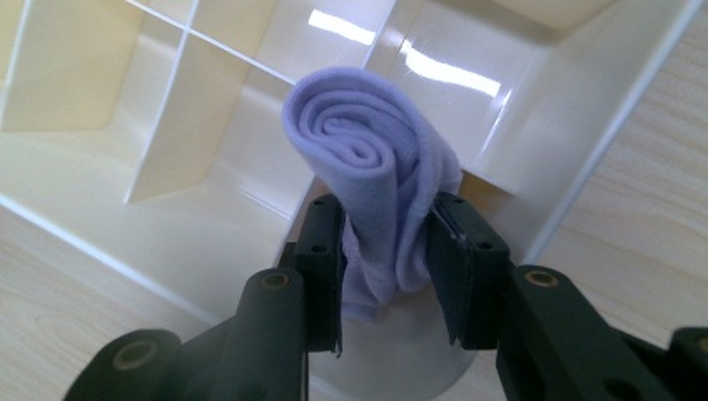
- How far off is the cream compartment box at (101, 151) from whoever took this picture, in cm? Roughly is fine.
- 16 cm
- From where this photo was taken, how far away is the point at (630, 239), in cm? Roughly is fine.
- 15 cm
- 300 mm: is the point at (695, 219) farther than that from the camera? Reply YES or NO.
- NO
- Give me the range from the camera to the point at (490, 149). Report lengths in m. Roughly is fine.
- 0.15 m
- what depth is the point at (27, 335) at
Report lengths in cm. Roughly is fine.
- 21 cm
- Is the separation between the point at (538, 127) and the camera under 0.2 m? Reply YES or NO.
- YES
